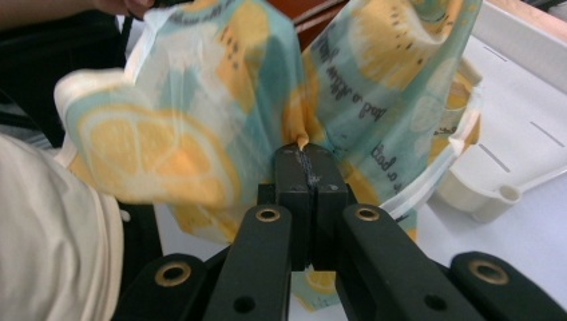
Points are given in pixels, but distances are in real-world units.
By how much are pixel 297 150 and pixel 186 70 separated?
56 millimetres

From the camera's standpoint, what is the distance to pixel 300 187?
0.085 m

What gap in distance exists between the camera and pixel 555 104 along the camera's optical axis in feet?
0.971

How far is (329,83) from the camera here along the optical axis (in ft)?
0.401

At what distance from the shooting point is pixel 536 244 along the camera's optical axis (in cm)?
21.9

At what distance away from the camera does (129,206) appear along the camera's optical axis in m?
0.303

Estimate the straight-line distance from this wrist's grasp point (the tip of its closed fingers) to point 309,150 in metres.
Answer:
0.013

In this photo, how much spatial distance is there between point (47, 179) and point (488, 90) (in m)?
0.443

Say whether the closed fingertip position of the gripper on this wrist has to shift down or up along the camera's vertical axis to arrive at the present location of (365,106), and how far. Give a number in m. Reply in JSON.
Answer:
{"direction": "up", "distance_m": 0.032}

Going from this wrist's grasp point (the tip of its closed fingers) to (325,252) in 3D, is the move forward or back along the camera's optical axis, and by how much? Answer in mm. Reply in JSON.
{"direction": "back", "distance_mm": 26}

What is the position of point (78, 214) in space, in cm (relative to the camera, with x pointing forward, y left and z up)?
(25.3, 17.9, -4.7)

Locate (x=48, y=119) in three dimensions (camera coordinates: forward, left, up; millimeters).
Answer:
(449, 364, 65)

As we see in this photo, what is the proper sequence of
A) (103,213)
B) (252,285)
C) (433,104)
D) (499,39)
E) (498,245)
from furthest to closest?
(499,39)
(103,213)
(498,245)
(433,104)
(252,285)

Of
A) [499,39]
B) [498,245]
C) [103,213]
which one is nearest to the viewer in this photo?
[498,245]

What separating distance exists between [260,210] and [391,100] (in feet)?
0.236

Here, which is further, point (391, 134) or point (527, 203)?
point (527, 203)

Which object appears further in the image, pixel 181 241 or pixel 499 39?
pixel 499 39

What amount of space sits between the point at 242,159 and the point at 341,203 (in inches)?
1.63

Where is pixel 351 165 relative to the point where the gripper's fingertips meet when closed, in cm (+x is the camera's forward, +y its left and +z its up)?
(1.4, -2.1, 0.6)

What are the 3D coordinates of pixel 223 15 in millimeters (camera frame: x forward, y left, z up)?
(116, 23, 58)

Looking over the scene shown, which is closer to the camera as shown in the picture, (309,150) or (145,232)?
(309,150)

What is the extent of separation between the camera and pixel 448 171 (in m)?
0.221

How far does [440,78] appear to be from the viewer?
0.330 feet

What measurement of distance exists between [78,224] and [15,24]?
273 millimetres

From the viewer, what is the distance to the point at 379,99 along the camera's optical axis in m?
0.124

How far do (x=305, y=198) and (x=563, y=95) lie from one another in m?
0.370

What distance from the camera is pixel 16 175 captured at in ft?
0.769
